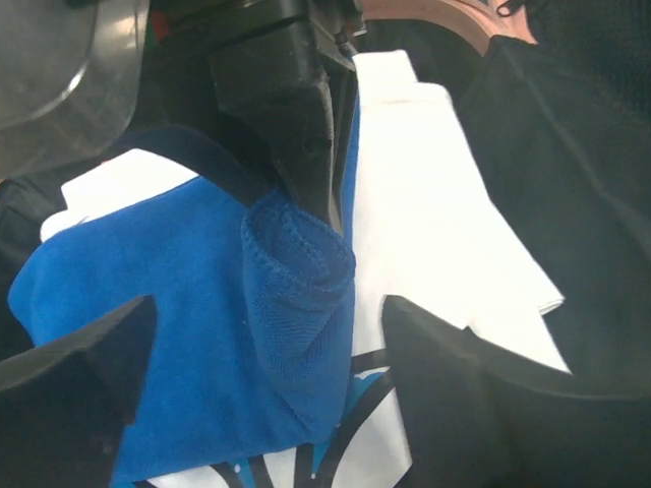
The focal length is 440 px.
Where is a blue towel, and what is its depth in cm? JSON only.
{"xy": [287, 273], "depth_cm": 13.8}
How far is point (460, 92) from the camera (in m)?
0.245
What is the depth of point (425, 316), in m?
0.118
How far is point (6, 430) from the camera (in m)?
0.071
